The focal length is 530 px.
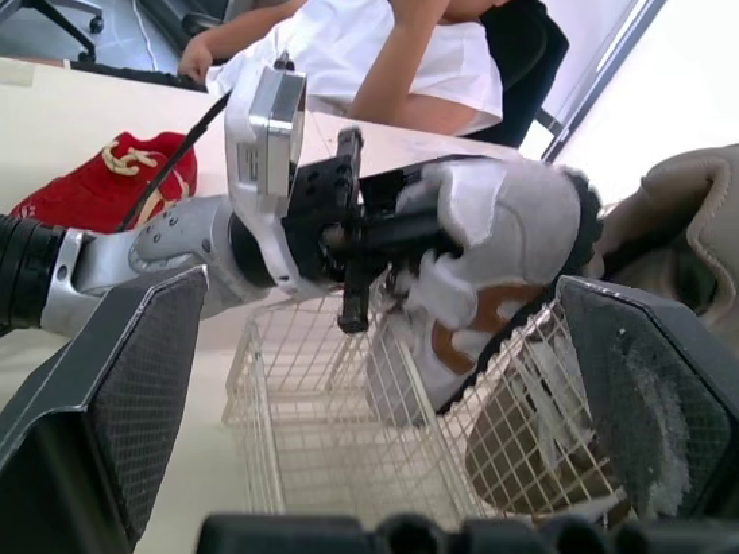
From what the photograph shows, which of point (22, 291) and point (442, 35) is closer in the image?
point (22, 291)

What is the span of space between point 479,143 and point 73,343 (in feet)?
2.717

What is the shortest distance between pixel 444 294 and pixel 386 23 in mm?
834

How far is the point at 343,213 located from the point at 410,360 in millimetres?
75

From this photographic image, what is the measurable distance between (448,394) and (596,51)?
0.994 metres

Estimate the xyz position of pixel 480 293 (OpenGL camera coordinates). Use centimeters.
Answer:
(4.4, -0.6, -21.4)

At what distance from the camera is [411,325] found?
24.3 centimetres

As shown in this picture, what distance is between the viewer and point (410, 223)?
0.226 metres

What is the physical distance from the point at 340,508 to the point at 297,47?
824mm

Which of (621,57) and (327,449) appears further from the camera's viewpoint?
(621,57)

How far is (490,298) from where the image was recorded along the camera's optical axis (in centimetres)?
21.6

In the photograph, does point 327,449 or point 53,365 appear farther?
point 327,449

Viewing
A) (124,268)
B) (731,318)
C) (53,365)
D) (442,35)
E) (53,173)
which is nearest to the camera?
(53,365)

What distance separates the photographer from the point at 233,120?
195 mm

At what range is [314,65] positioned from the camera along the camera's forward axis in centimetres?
91.9

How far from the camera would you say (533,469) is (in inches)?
11.53

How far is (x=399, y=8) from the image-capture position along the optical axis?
2.637ft

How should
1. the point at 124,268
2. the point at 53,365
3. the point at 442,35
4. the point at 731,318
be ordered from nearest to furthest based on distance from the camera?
the point at 53,365 → the point at 731,318 → the point at 124,268 → the point at 442,35

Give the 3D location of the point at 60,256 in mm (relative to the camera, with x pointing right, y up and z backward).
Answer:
(-158, 11, -262)

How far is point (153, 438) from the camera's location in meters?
0.076

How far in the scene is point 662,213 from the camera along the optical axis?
0.216 metres

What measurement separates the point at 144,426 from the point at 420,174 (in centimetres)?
17.6

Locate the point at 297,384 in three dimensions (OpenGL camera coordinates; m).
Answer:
(-0.054, -0.078, -0.387)
